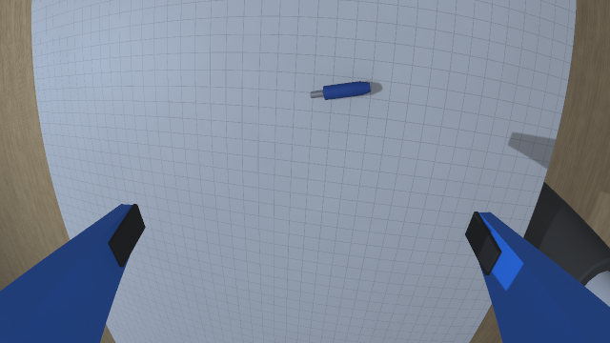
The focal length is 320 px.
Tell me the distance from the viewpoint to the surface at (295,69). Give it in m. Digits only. 0.241
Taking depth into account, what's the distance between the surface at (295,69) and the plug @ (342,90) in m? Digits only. 0.043
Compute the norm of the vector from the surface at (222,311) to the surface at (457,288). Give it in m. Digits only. 0.283
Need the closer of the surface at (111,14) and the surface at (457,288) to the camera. surface at (111,14)
